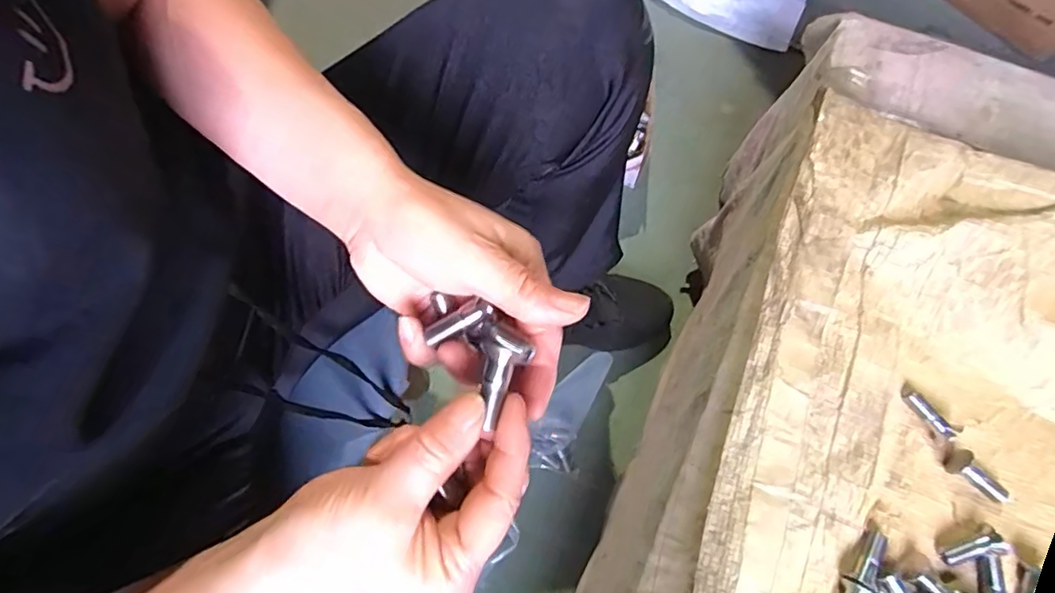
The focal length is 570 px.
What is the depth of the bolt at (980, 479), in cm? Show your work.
Edge pixels: (947, 455), (1010, 497)
Physical span ≈ 4.9 cm
Apparent span = √((1010 - 947)² + (497 - 455)²) = 76 px
Distance = focal length · physical span / apparent span = 570 · 4.9 / 76 = 36.8 cm
